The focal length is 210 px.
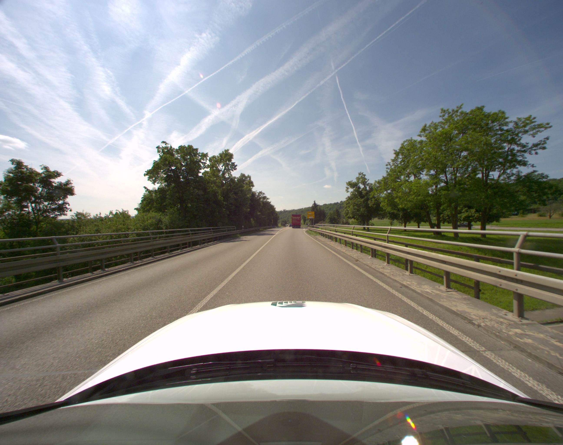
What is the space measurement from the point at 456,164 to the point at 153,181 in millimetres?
33846

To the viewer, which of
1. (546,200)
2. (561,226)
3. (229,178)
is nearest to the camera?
(546,200)

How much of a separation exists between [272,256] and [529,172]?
102ft

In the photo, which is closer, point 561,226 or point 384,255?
point 384,255

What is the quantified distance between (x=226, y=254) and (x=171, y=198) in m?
13.1

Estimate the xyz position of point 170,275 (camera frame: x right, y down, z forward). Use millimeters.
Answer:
(-3551, 1651, 6511)

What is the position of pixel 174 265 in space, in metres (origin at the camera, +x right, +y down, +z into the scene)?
(-4.32, 1.70, 8.17)

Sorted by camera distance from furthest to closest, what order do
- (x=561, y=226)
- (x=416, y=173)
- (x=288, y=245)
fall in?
(x=561, y=226) → (x=416, y=173) → (x=288, y=245)

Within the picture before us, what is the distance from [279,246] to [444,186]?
2074 centimetres

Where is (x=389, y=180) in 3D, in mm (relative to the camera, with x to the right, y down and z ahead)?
(15809, -6072, 31872)

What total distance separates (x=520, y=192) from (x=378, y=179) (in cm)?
1624

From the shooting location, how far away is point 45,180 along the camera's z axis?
577 inches

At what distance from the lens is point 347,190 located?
45.4 meters

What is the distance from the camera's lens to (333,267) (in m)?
7.03

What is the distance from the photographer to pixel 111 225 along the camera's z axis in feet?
50.3

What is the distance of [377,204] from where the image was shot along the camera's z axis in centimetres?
4356

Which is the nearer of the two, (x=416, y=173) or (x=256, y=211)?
(x=416, y=173)

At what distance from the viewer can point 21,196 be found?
1372cm

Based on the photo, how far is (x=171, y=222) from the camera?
17.9 metres

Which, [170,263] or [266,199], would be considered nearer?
[170,263]

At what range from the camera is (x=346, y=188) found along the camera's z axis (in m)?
45.3

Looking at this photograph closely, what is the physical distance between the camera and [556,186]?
70.2ft

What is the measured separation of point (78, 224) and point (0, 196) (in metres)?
4.82
